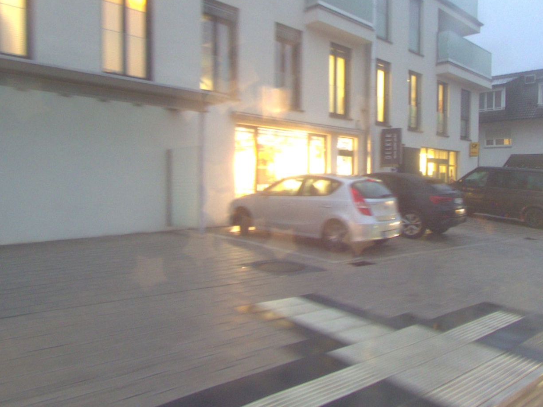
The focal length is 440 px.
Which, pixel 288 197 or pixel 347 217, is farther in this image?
pixel 288 197

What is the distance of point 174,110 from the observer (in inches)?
428

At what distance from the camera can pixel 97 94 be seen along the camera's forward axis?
26.6 ft

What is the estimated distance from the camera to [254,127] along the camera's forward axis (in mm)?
12773

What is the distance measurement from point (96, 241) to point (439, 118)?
16.5 m

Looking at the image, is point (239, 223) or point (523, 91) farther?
point (523, 91)

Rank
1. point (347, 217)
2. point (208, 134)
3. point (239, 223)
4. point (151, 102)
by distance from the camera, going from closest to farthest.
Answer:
point (347, 217), point (151, 102), point (239, 223), point (208, 134)

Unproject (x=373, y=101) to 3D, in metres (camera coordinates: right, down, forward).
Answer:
(3.65, -3.51, 15.44)

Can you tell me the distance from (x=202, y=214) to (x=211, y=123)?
2.29 m

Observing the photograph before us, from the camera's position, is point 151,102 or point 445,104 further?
point 445,104

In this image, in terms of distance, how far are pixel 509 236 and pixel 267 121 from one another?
24.0 ft

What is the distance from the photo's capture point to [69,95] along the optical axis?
30.4ft

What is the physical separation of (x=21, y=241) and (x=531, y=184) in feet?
48.9

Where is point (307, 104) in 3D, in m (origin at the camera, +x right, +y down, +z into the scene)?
(1.17, -3.04, 13.91)

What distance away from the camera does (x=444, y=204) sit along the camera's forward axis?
33.4 feet

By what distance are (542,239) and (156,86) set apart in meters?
10.2

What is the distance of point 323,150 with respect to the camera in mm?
14986

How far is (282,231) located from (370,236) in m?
2.07

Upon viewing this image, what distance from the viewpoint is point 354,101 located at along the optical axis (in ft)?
50.8

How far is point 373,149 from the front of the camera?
15.5m

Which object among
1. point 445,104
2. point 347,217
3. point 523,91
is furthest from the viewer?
point 523,91

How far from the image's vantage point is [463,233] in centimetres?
1141

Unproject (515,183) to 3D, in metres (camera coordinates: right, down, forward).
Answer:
(8.58, -0.69, 14.95)
